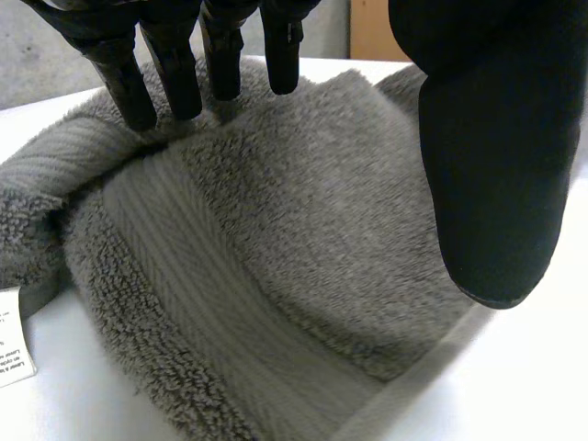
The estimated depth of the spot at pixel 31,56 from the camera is 576 millimetres.
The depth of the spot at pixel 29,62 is 577 millimetres.
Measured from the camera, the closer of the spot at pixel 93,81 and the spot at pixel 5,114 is the spot at pixel 5,114.
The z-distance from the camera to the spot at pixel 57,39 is 598 millimetres.
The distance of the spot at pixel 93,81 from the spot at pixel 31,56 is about 98 millimetres.
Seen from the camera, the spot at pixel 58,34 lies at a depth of 598 millimetres.
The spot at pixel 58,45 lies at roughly 600 millimetres from the camera.
